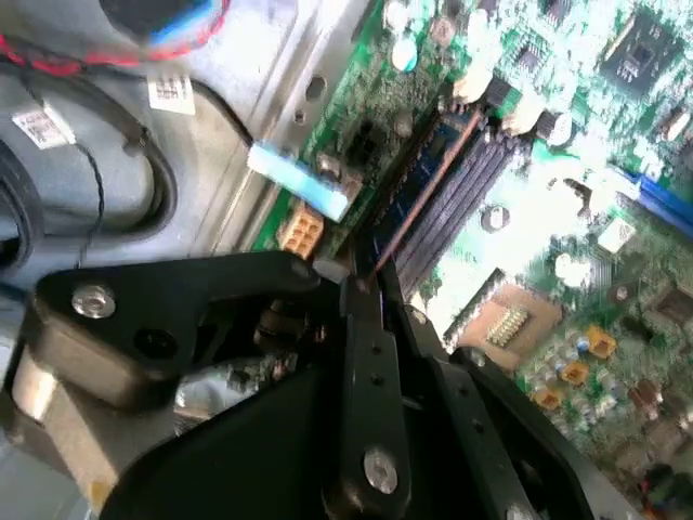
Input: How far into the scene is the ram @ (427, 194), counting from the camera?
1: 13.0 cm
2: 27.5 cm
Output: 1: 13.0 cm
Input: At what distance from the camera does the surface at (343, 433) appear?
1: 6.3 cm
2: 9.2 cm
Output: 1: 6.3 cm
Input: Okay, the surface at (80, 46) versus the surface at (525, 453): which one's closer to the camera?
1: the surface at (525, 453)
2: the surface at (80, 46)
Output: 1: the surface at (525, 453)
Input: Tell me the distance from the viewpoint to the surface at (270, 134).
1: 29.8 cm
2: 16.1 cm
3: 55.2 cm
4: 102.2 cm
Output: 2: 16.1 cm
